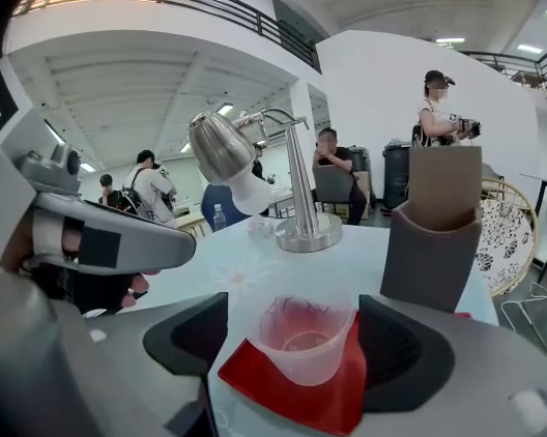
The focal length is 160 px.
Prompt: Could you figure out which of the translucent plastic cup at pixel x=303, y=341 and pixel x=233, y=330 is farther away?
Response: pixel x=233, y=330

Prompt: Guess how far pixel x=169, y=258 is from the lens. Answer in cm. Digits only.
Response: 9.7

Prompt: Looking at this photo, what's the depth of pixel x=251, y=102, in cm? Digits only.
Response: 309.8

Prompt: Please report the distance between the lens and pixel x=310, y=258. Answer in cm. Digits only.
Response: 25.9

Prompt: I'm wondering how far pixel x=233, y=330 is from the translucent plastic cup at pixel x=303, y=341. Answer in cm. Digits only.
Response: 7.6

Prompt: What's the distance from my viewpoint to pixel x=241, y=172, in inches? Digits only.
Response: 5.7

